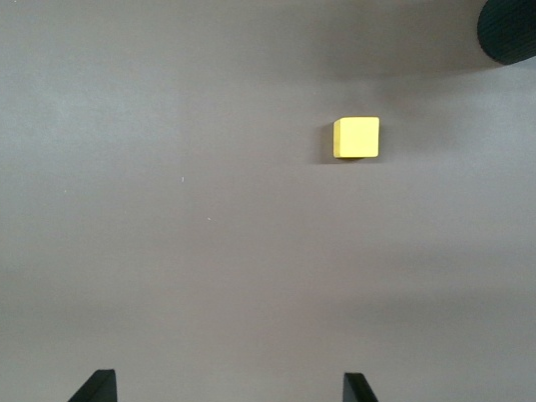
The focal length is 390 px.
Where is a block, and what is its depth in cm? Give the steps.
Pixel: (354, 132)
Opposite edges: (333, 138), (378, 138)
Span in pixels = 378 - 333 = 45 px
Physical span ≈ 5.7 cm
Distance from the camera = focal length × physical span / span in pixels = 390 × 5.7 / 45 = 49.4 cm
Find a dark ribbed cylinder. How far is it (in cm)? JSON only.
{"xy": [517, 29], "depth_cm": 44.3}
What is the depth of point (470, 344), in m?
0.59
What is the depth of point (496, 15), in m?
0.47
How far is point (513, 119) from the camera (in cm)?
53.2
